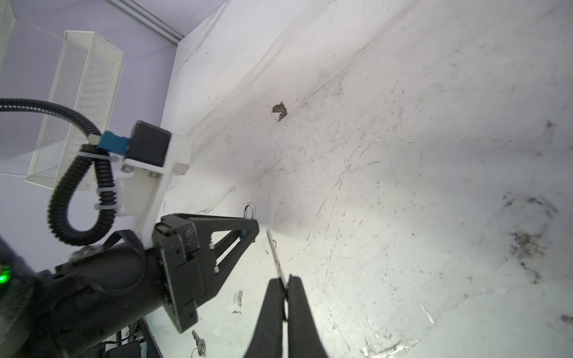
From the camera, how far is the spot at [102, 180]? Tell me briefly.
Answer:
About 14.8 centimeters from the camera.
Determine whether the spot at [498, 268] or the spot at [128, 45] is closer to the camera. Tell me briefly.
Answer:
I'd say the spot at [498, 268].
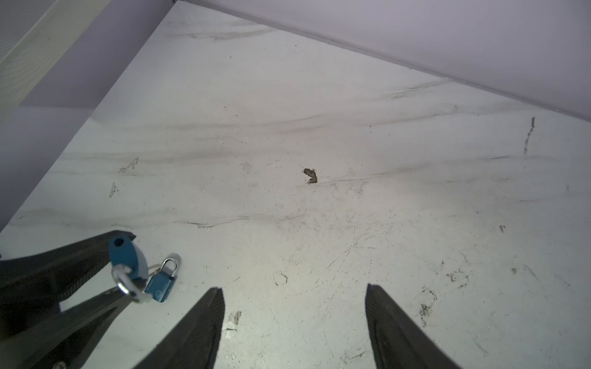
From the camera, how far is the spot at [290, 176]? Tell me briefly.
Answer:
About 37.9 centimeters from the camera.
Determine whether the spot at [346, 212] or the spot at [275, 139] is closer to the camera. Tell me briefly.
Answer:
I'd say the spot at [346, 212].
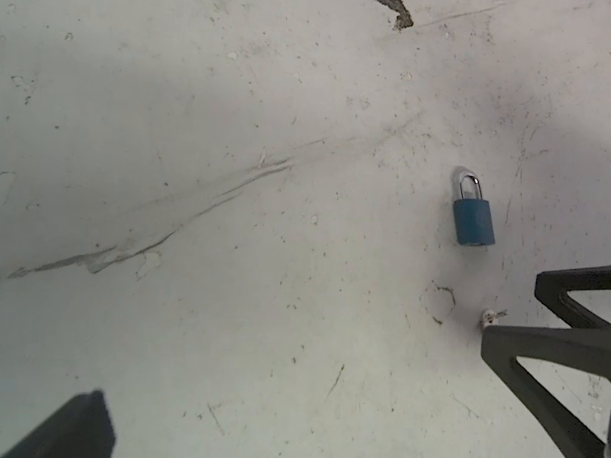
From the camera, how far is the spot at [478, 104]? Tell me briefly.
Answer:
About 32.5 centimeters from the camera.
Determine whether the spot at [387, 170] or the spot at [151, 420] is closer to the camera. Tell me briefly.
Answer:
I'd say the spot at [151, 420].
